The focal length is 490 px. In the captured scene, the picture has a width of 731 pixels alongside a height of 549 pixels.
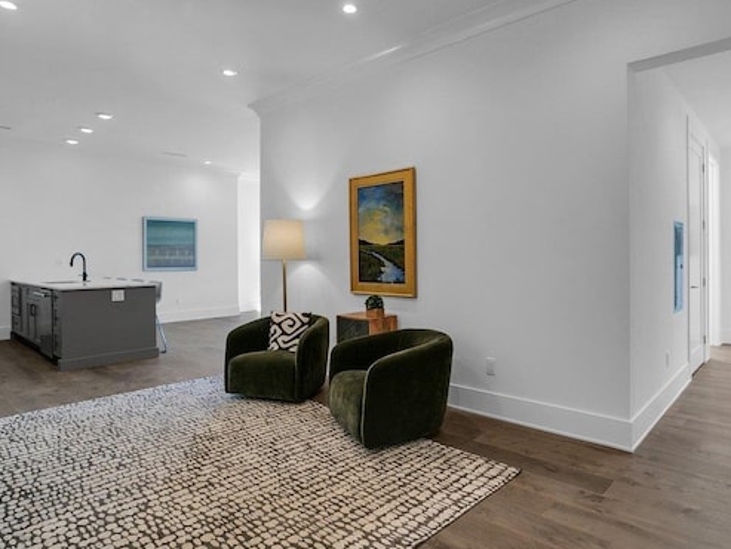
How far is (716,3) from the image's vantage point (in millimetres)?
2545

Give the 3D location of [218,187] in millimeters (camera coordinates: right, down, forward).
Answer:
(-2919, -1749, 10055)

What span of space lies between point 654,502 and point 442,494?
1054 mm

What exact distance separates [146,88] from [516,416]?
16.1 ft

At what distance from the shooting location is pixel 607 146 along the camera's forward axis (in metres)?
3.00

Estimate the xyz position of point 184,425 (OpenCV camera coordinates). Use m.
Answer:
(-1.30, 1.09, 3.71)

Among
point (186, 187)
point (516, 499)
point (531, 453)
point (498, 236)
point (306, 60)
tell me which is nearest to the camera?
point (516, 499)

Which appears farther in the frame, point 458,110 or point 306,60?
point 306,60

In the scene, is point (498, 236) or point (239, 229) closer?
point (498, 236)

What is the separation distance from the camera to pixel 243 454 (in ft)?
10.2

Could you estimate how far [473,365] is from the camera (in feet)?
12.4

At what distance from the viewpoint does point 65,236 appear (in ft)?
26.9

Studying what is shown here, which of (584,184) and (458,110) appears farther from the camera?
(458,110)

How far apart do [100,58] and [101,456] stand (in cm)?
343

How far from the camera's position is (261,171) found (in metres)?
5.75

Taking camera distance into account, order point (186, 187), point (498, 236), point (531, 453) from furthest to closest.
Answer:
point (186, 187), point (498, 236), point (531, 453)

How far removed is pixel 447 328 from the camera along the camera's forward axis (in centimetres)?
396

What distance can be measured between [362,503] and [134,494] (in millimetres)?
1171

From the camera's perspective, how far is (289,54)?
4.35 meters

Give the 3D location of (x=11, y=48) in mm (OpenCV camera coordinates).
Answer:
(-3001, -1930, 4365)

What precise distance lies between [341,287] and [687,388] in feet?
11.2

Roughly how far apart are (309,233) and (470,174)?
2.05 metres

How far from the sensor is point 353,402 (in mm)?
3172
